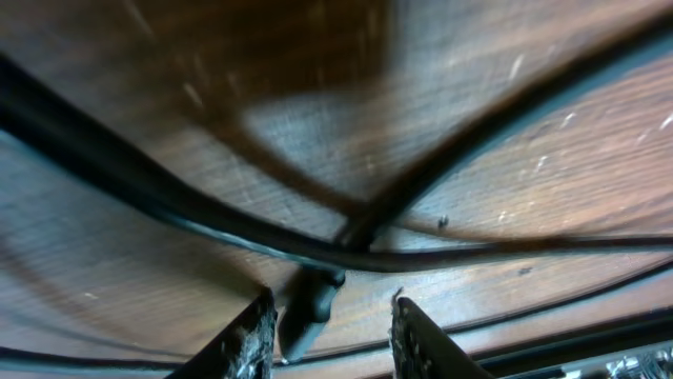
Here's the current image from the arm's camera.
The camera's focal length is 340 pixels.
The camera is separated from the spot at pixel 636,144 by 62 millimeters.
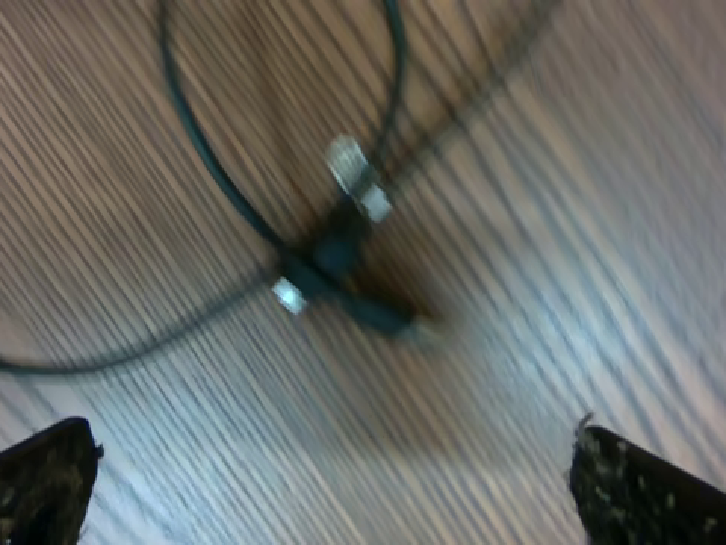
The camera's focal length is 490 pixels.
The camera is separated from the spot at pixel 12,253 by 146 millimeters.
